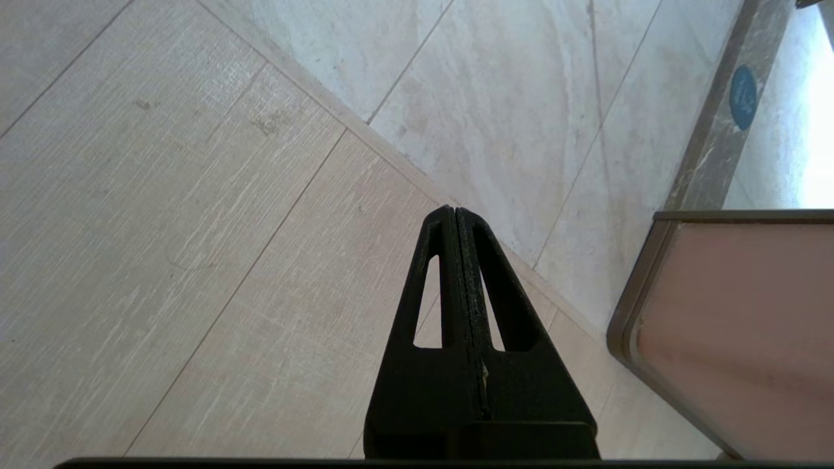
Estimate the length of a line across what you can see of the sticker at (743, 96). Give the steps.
Real size ~ 9.7 cm
Endpoints: (743, 65), (743, 129)
Size in pixels = 129 - 65 = 64 px
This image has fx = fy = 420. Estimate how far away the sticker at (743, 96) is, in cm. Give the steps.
Depth = focal length * real size / size in pixels = 420 * 9.7 / 64 = 63.7 cm
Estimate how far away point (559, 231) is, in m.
0.493
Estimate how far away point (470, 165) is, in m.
0.416
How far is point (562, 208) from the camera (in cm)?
49.0
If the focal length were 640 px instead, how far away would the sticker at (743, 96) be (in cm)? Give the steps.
Depth = focal length * real size / size in pixels = 640 * 9.7 / 64 = 97.0 cm
